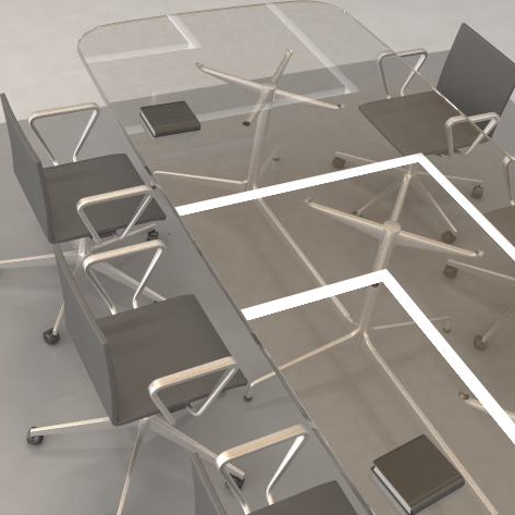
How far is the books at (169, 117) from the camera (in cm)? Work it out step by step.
Edge pixels: (143, 123), (194, 114)
Actual span: about 19.3 cm
Span in pixels = sqrt((194 - 143)^2 + (123 - 114)^2) = 52 px
Focal length: about 970 px
Distance = focal length * actual span / span in pixels = 970 * 19.3 / 52 = 360.0 cm
